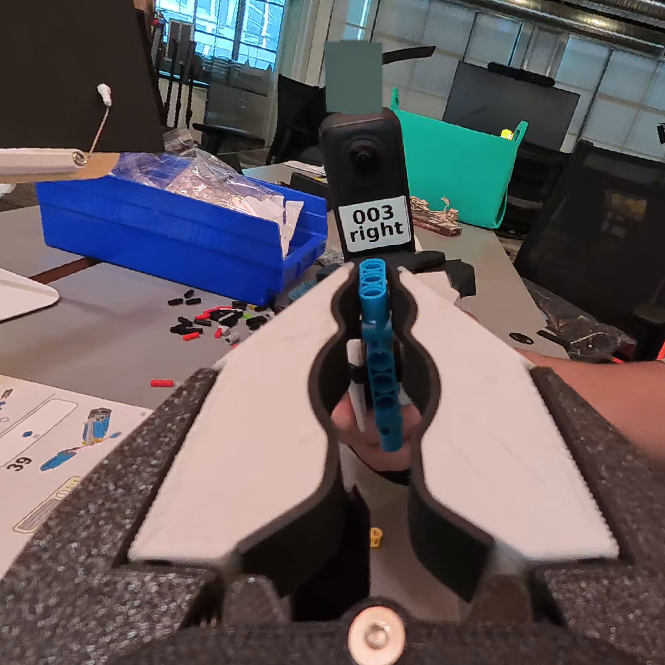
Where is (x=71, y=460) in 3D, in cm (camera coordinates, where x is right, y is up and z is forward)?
(-14.8, -7.4, 30.8)

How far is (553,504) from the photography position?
0.221 feet

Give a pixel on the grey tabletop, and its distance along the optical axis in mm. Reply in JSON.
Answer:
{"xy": [101, 341], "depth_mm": 440}

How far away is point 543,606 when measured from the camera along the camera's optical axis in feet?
0.19

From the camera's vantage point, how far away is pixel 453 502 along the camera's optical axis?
6.9 centimetres

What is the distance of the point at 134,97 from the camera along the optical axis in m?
0.50

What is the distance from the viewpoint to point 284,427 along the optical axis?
8.3 cm

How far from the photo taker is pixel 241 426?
0.08 m

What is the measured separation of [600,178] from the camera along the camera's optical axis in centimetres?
139.0

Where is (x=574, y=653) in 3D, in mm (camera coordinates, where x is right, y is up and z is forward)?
(25, -33, 49)

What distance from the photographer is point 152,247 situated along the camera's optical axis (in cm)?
56.8
